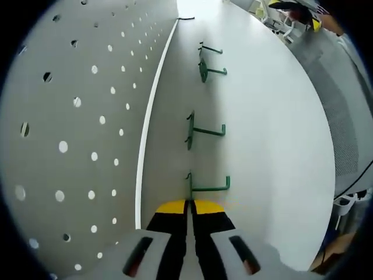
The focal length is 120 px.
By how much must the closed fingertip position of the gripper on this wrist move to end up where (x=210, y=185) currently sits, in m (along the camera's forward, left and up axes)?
(0.000, -0.027, 0.005)

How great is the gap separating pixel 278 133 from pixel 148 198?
18.3 cm

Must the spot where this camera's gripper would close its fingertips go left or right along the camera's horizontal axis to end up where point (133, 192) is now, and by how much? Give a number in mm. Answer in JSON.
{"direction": "left", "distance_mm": 55}

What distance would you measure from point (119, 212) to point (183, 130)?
11.1 cm

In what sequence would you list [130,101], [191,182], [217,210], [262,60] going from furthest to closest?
[262,60], [191,182], [130,101], [217,210]

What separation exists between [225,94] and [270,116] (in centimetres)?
7.0

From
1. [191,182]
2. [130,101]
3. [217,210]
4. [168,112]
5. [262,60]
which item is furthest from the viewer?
[262,60]

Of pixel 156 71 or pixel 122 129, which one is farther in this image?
pixel 156 71

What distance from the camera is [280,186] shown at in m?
0.115

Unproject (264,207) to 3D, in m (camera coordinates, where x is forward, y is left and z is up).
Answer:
(0.111, -0.090, -0.077)

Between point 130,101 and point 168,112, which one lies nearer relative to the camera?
point 130,101

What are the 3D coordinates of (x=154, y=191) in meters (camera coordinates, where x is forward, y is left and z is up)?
(0.127, 0.037, -0.055)

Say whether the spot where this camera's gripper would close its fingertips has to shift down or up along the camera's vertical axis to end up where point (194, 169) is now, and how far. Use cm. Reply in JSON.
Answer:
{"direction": "up", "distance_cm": 2.2}

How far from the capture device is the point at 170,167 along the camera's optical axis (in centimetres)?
13.3

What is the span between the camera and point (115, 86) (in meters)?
0.078

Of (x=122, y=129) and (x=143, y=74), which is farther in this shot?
(x=143, y=74)

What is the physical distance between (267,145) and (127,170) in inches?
6.29

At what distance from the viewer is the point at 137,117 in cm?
12.4

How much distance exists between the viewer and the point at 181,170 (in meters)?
0.132

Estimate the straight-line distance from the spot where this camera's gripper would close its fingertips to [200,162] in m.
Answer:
0.034

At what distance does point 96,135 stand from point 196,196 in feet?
0.359

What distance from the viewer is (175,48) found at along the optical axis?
0.636 ft

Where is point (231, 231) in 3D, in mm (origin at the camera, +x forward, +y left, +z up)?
(54, -25, -50)

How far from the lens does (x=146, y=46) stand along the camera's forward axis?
4.58 inches

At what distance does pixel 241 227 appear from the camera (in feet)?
0.352

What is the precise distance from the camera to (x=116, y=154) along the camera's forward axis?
8.9 centimetres

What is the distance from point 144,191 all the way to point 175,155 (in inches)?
2.16
